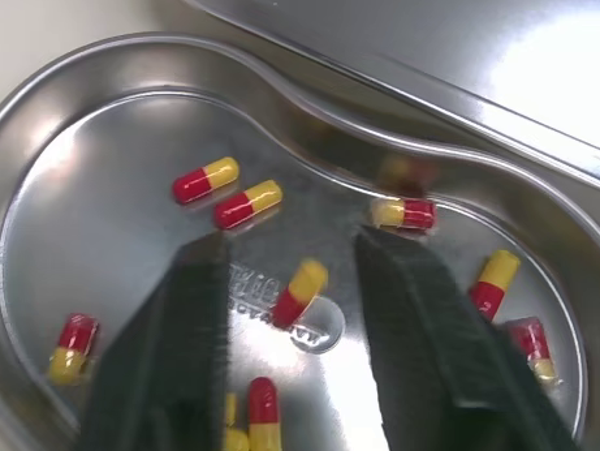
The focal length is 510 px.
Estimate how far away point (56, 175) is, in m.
0.152
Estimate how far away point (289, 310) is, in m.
0.137
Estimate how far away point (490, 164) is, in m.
0.131
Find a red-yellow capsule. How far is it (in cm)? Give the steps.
Position in the image: (309, 282)
Edges: (279, 326), (321, 263)
Apparent span = √((321 − 279)² + (326 − 263)²) = 76 px
Actual span ≈ 2.1 cm
Distance from the camera = focal length × actual span / apparent span = 510 × 2.1 / 76 = 14.1 cm
